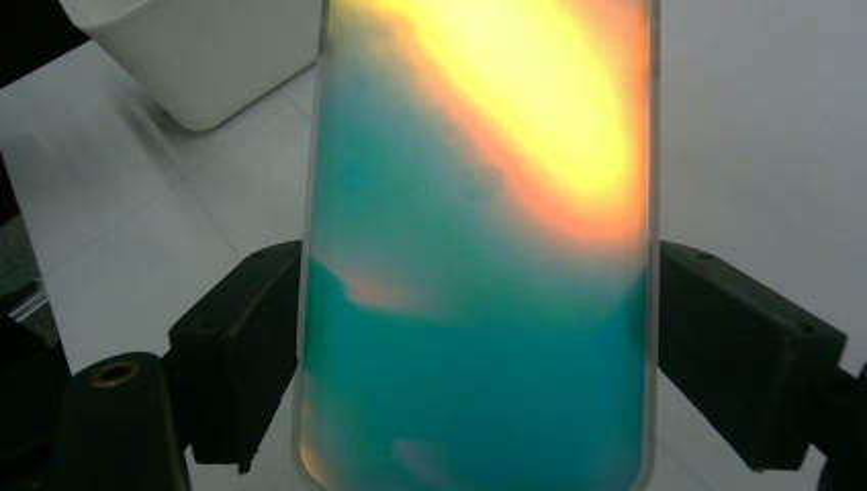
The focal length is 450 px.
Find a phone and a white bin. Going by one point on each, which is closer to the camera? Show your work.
Phone: pixel (473, 381), depth ≈ 8.1 cm
White bin: pixel (209, 52), depth ≈ 28.0 cm
Comparison: 8.1 < 28.0
Closer: phone
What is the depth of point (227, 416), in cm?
6.3
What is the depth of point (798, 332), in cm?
6.0
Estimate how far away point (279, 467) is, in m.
0.200
